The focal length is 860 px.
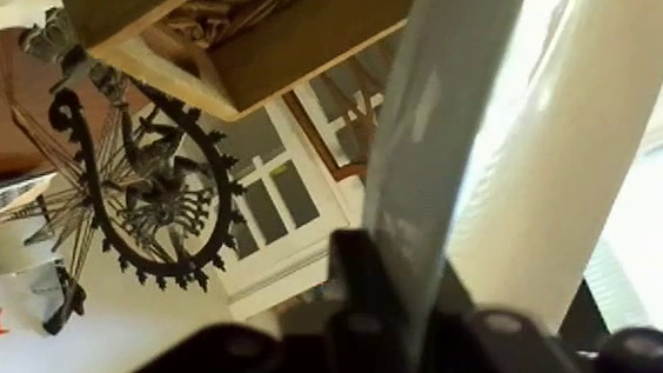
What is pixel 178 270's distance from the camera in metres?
0.613

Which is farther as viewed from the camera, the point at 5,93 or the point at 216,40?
the point at 5,93

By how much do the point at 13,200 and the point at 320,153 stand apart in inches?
52.28

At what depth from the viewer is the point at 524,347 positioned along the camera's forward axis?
0.126 meters

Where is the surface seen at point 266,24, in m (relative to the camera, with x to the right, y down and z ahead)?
(-0.042, -0.103, 0.545)

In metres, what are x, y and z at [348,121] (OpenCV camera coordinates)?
(0.037, -0.157, 2.120)

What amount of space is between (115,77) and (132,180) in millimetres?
79

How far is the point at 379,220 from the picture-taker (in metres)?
0.157

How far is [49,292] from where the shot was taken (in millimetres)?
2042

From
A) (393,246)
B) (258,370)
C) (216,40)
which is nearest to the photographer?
(258,370)

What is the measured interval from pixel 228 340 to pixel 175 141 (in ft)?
1.644

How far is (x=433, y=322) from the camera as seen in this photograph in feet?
0.462

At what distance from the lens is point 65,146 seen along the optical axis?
76.5 cm

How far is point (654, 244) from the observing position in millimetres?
2426

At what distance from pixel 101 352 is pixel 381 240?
216.6 centimetres

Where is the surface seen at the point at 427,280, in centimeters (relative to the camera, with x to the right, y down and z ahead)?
(1.5, 1.5, 14.2)

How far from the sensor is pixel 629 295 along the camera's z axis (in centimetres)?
243.7

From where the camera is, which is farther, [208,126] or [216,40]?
[208,126]

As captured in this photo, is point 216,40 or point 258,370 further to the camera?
point 216,40

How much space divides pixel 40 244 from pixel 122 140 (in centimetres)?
118.5

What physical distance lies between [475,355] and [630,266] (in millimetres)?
2447

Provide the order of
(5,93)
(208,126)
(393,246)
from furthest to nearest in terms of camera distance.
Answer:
(5,93) → (208,126) → (393,246)

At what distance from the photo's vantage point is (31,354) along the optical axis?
2.000 metres
